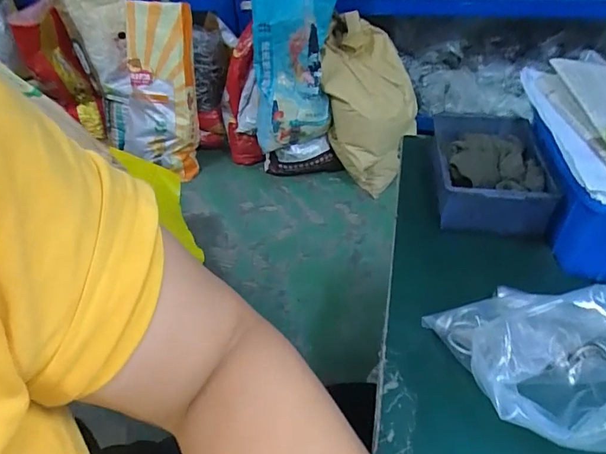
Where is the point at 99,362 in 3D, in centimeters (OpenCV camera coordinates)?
(-7.9, 5.3, 17.2)

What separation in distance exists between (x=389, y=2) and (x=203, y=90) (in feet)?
3.355

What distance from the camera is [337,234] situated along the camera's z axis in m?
1.563

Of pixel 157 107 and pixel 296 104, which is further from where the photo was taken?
pixel 157 107

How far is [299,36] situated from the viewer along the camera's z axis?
1.585 meters

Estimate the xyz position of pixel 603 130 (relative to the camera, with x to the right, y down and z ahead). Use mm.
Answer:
(230, -74, 363)

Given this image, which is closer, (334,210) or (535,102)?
(535,102)

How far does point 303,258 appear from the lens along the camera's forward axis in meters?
1.504

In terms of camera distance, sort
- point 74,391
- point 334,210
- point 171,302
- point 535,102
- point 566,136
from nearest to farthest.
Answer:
point 74,391
point 171,302
point 566,136
point 535,102
point 334,210

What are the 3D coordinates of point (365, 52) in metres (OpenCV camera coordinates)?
(0.213, -0.601, 1.574)

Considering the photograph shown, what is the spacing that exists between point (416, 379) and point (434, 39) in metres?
1.548

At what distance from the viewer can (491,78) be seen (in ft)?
5.635

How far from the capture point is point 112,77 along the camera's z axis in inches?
95.34

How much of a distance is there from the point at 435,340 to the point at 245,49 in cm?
180.0

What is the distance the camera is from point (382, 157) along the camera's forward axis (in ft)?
5.444

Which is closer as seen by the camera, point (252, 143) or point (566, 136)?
point (566, 136)

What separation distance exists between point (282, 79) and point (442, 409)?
1.602 metres

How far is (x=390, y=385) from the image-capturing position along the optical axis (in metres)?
0.320

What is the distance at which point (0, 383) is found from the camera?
0.146 meters

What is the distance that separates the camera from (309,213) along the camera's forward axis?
5.427ft

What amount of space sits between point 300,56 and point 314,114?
212 millimetres

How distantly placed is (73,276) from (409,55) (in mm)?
1737

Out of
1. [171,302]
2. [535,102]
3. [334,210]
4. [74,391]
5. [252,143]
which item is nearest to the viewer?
[74,391]
